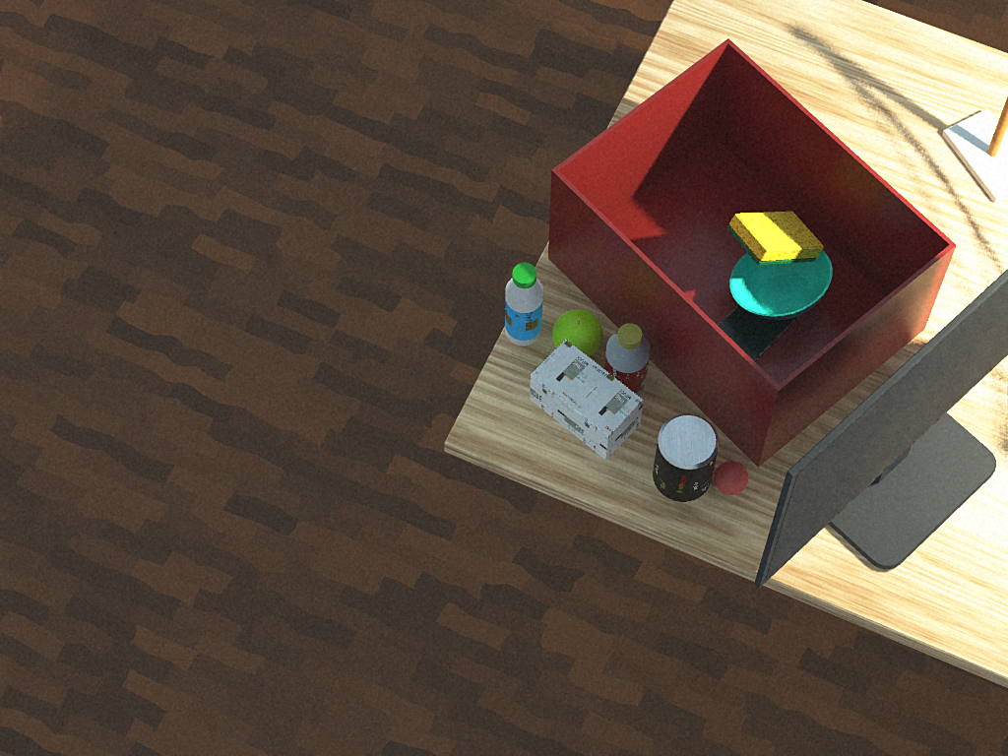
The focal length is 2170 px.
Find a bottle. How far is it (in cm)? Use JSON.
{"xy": [628, 357], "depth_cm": 267.9}
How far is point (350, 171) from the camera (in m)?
3.947
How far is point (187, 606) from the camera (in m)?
3.575
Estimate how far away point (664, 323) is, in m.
2.679
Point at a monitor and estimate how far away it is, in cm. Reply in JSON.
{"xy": [898, 450], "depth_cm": 259.5}
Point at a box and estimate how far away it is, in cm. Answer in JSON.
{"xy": [586, 399], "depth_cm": 269.0}
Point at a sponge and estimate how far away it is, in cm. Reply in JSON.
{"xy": [775, 237], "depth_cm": 274.1}
